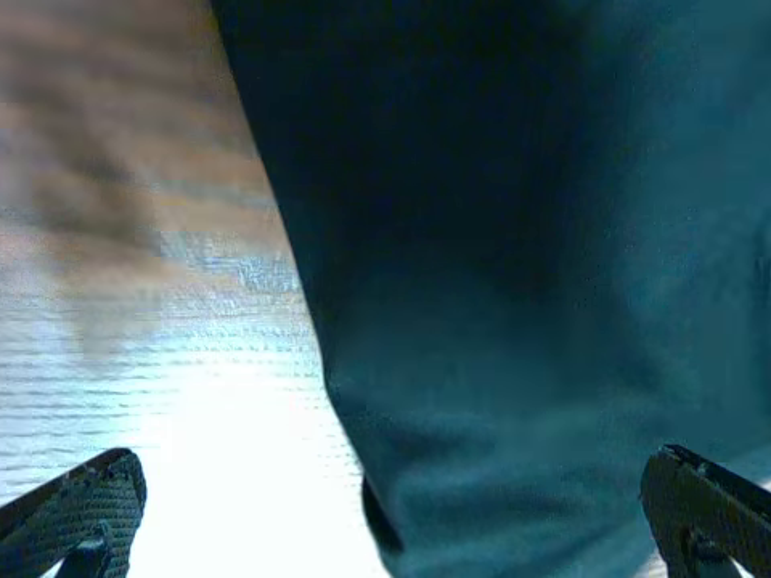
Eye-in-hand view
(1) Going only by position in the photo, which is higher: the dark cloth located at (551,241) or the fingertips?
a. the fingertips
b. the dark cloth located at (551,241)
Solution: b
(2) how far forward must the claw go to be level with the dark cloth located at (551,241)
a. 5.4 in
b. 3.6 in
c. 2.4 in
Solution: b
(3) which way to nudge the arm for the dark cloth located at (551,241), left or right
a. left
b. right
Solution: b
